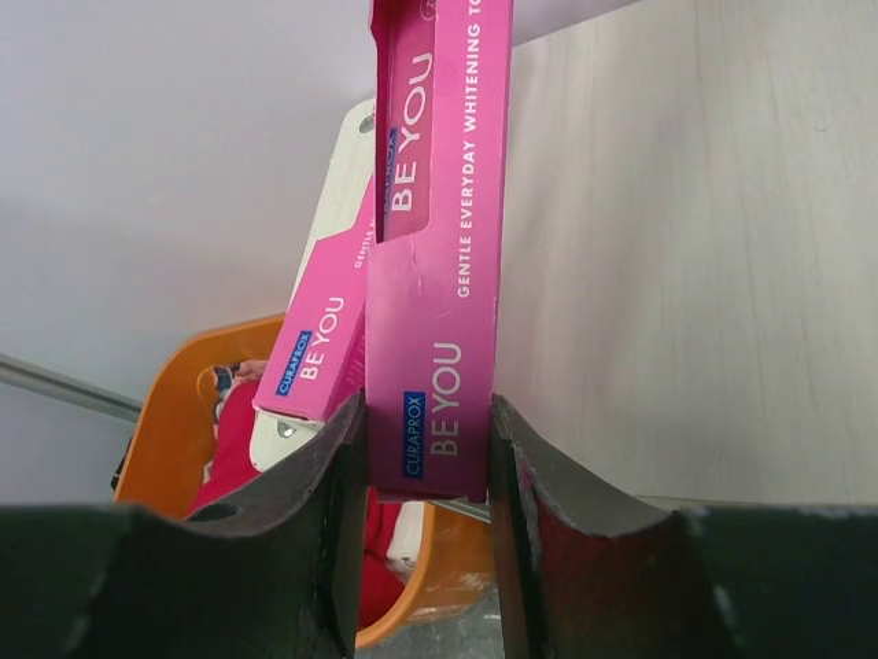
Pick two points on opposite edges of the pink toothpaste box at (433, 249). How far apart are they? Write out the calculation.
Physical size ≈ 3.1 cm
Edge pixels: (372, 248), (500, 251)
Size in the image = √((500 − 372)² + (251 − 248)²) = 128 px
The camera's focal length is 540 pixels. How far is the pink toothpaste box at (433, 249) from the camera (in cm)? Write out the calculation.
Distance = focal length × physical size / size in the image = 540 × 3.1 / 128 = 13.1 cm
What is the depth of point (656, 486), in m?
0.140
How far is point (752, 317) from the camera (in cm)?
14.6
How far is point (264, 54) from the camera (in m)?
0.268
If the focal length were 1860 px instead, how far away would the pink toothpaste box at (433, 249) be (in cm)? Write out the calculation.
Distance = focal length × physical size / size in the image = 1860 × 3.1 / 128 = 45.0 cm
